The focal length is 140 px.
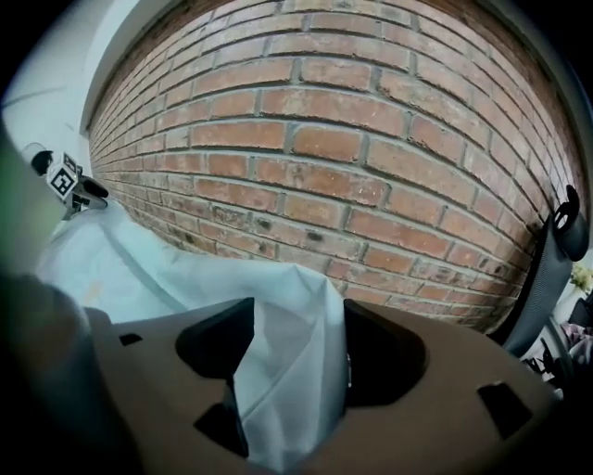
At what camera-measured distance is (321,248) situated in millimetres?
284

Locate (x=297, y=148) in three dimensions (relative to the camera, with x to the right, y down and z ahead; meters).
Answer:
(0.002, -0.139, 0.208)

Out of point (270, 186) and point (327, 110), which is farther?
point (270, 186)

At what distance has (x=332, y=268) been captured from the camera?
300mm

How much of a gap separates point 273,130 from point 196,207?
278 millimetres

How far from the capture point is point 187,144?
24.6 cm

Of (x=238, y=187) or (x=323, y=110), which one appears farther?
(x=238, y=187)

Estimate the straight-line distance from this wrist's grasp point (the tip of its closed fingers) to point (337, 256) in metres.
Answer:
0.20

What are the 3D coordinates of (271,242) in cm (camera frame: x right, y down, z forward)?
(-5.5, 2.0, 31.0)

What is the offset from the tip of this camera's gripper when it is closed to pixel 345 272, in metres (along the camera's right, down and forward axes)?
(0.116, 0.033, 0.190)

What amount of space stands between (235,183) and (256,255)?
0.18 metres

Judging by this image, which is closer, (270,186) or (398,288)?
(270,186)

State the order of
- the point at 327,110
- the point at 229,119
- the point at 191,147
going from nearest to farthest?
the point at 327,110, the point at 229,119, the point at 191,147

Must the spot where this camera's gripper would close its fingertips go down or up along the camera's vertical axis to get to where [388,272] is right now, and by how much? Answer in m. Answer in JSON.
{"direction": "down", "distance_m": 0.031}

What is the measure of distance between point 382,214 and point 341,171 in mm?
103

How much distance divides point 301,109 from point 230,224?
0.28m

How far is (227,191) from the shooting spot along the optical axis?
279mm

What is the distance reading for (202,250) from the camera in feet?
1.32

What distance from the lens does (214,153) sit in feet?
0.80

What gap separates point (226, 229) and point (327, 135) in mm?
299

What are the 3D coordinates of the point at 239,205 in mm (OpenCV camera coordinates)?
(-123, -61, 287)

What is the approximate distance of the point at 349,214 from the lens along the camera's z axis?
23.7 cm

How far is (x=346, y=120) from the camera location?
0.17 metres

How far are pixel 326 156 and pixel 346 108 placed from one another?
82 millimetres

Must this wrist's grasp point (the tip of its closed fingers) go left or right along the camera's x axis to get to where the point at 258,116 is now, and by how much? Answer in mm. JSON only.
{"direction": "left", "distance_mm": 57}

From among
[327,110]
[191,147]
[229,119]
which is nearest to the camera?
[327,110]

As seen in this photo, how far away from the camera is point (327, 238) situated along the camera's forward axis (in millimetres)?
270
